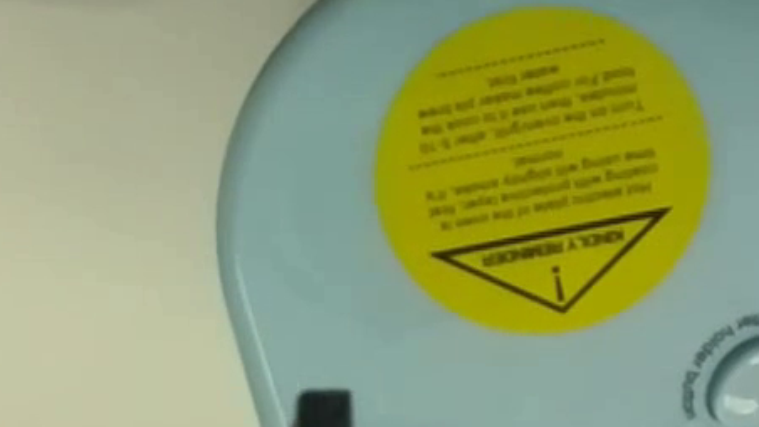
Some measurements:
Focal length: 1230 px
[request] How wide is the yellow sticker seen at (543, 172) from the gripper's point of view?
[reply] Around 65 millimetres, I'd say.
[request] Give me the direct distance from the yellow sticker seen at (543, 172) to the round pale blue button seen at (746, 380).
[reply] About 60 millimetres apart.
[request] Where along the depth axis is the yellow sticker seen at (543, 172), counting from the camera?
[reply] Roughly 239 millimetres from the viewpoint.
